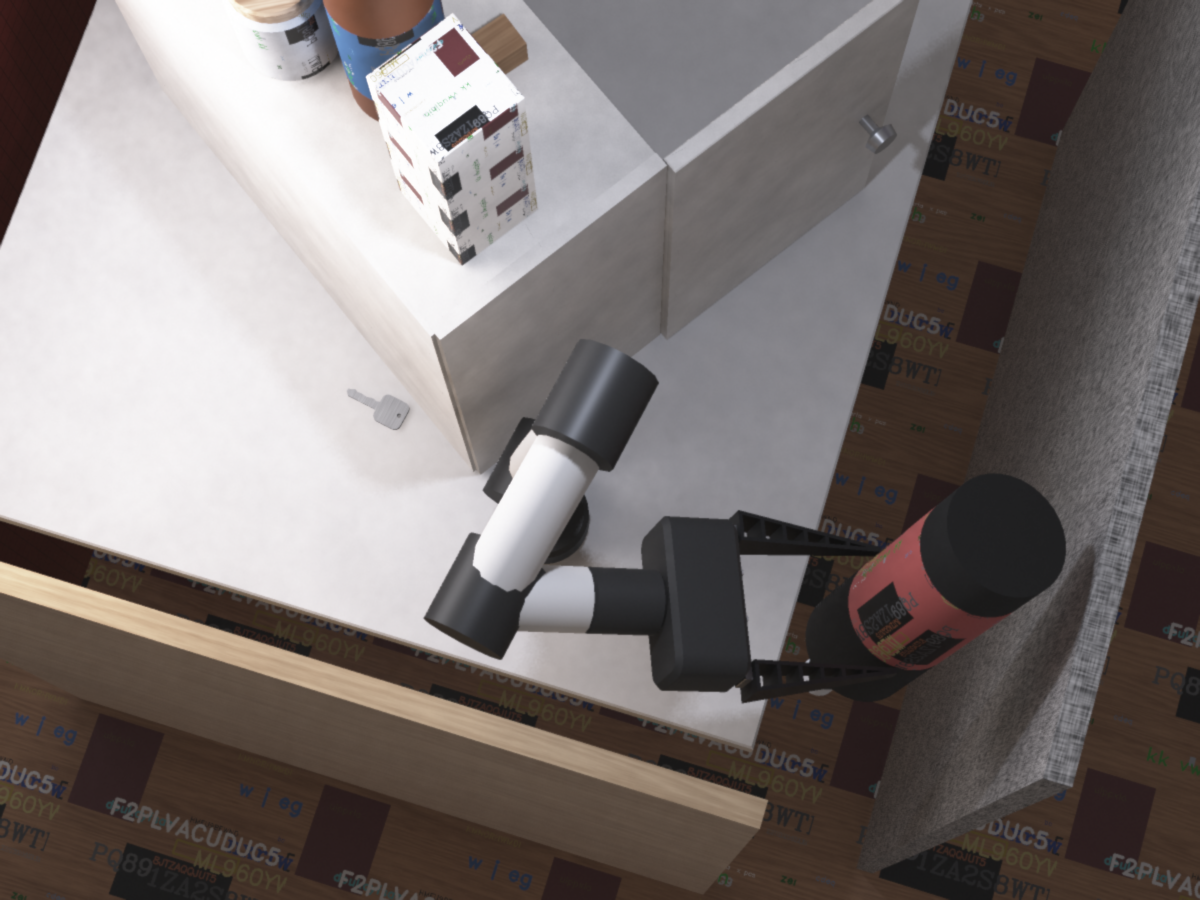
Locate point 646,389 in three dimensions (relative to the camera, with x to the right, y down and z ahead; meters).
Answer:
(0.030, -0.039, 1.415)

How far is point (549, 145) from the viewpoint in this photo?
155.7 cm

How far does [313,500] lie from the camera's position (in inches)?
76.02

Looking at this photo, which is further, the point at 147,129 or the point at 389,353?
the point at 147,129

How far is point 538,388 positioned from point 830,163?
1.014 ft

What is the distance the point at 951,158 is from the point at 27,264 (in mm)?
1324

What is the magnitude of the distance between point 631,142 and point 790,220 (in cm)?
37.4

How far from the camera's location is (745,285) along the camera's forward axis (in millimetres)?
1972

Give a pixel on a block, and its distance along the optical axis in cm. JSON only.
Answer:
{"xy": [502, 43], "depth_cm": 154.6}

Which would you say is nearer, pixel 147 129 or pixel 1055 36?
pixel 147 129

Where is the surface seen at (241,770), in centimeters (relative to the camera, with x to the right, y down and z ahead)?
(-44.0, 39.3, 267.8)

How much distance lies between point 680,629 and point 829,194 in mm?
577

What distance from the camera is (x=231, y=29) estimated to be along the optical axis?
1.58 meters

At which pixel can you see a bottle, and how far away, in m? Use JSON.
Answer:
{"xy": [940, 584], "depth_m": 1.450}

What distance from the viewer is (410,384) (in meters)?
1.89

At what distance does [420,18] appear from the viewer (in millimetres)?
1415

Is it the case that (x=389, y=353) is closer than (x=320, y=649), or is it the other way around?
(x=389, y=353)

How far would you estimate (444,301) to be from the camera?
5.024 ft

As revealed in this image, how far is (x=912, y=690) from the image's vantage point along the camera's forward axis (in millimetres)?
2598
